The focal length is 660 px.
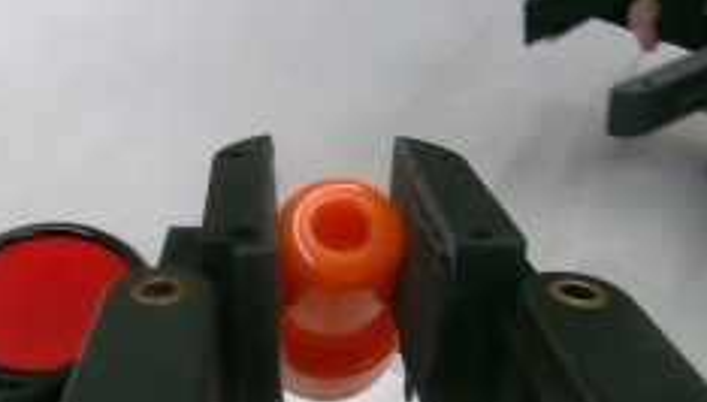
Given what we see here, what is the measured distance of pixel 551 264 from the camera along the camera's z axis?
0.932ft

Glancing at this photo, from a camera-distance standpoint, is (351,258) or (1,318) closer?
(351,258)

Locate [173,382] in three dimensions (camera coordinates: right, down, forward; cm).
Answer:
(-1.7, 1.7, 5.9)

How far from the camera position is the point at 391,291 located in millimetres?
102

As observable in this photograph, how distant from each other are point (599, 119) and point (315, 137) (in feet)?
0.555

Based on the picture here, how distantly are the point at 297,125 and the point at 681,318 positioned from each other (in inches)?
7.32

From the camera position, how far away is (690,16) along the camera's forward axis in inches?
12.26

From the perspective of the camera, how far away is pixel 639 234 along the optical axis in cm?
31.4

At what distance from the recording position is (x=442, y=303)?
84mm

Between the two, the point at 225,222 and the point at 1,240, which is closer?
the point at 225,222

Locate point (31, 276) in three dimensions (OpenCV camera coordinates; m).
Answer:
(-0.106, 0.025, 0.204)

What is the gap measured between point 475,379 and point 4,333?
0.519 ft

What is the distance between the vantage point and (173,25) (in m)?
0.363

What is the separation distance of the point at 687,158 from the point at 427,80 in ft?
0.475

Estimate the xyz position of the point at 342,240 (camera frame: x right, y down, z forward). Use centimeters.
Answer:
(-0.2, 0.6, 10.2)

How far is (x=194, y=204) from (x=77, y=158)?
2.16 inches

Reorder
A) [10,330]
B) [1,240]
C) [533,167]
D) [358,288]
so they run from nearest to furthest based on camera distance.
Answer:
[358,288]
[10,330]
[1,240]
[533,167]

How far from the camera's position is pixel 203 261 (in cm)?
7.9

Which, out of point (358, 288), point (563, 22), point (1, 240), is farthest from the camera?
point (563, 22)

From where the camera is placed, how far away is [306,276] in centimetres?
9.6

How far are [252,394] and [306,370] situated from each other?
0.020 meters

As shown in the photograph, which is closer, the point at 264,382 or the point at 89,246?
the point at 264,382

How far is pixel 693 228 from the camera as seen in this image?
326 millimetres
